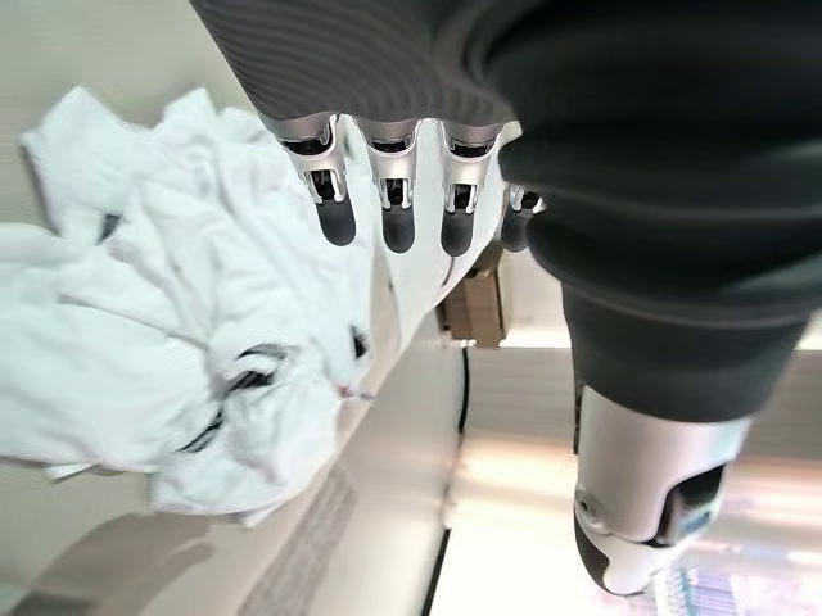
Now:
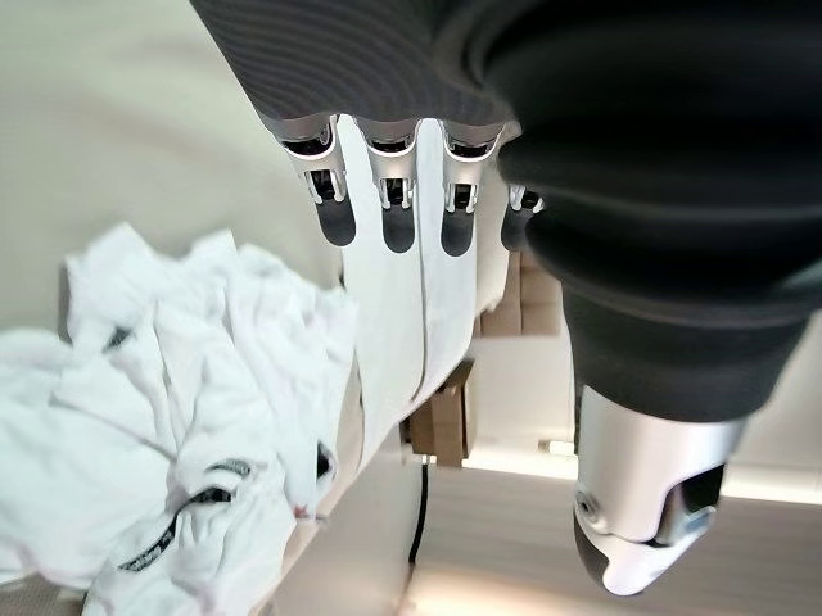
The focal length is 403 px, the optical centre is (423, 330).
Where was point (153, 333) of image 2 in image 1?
[146, 216]
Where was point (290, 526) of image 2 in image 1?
[336, 403]
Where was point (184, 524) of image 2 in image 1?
[232, 408]
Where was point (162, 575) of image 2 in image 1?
[221, 454]
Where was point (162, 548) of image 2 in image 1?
[215, 431]
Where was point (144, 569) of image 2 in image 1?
[202, 450]
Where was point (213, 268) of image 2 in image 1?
[194, 137]
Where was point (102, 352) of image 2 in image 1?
[96, 241]
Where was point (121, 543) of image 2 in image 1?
[174, 429]
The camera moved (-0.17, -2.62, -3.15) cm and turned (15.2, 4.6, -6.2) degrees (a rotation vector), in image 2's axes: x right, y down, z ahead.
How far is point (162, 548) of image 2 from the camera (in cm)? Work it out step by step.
Same point in image 1: (215, 431)
Lens distortion: small
Corrected for the turn = (215, 431) rotated by (-15.2, -4.6, 6.2) degrees = (129, 534)
Disparity in x = 129 - 162 = -33 px
Pixels from centre = 129 - 423 = -294 px
Depth = (focal length × move right - pixels from centre × move ahead) / disparity = (403 × (-0.17) - (-294) × (-3.15)) / (-33) = (-68.51 - 926.1) / (-33) = -994.61 / (-33) = 30.1 cm
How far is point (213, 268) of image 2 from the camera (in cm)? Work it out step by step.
Same point in image 1: (194, 137)
Lens distortion: small
Corrected for the turn = (194, 137) rotated by (-15.2, -4.6, 6.2) degrees = (189, 227)
Disparity in y = 227 - 268 = -41 px
Pixels from centre = 227 - 330 = -103 px
Depth = (focal length × move down - pixels from centre × move ahead) / disparity = (403 × (-2.62) - (-103) × (-3.15)) / (-41) = (-1055.86 - 324.45) / (-41) = -1380.31 / (-41) = 33.7 cm
